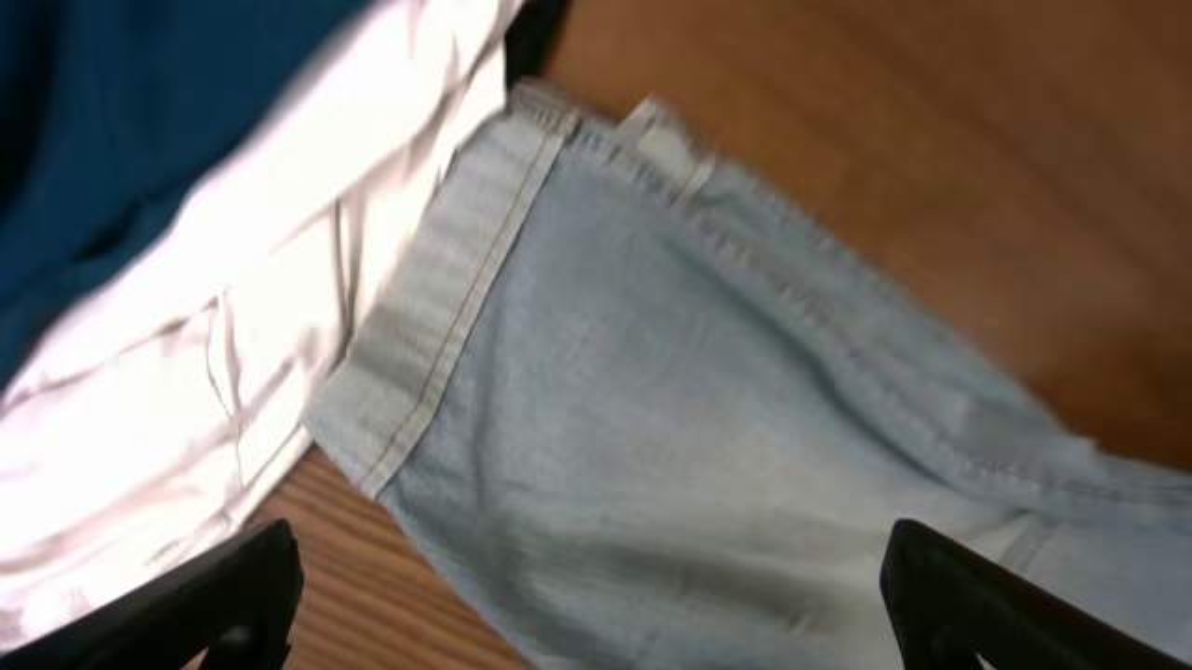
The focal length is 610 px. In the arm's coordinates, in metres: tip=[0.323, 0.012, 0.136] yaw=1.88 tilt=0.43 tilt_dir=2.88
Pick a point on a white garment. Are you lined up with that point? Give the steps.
White garment: pixel (155, 438)
Where the gripper would land: (503, 385)
Error right in the image: about -0.113 m
Error up in the image: about -0.010 m
Image right, in the arm's axes = (cos(yaw), sin(yaw)) = (cos(1.88), sin(1.88)) = (-0.304, 0.953)
Image up, in the arm's axes = (-sin(yaw), cos(yaw)) = (-0.953, -0.304)
Move = error right * image right + error up * image up = -0.113 * (-0.304, 0.953) + (-0.010) * (-0.953, -0.304) = (0.044, -0.105) m
Target = tip + move = (0.323, 0.012) + (0.044, -0.105) = (0.367, -0.093) m
Length of the move = sqrt(0.044^2 + (-0.105)^2) = 0.114 m
Lined up (within 0.02 m)? 0.114 >= 0.02, so no
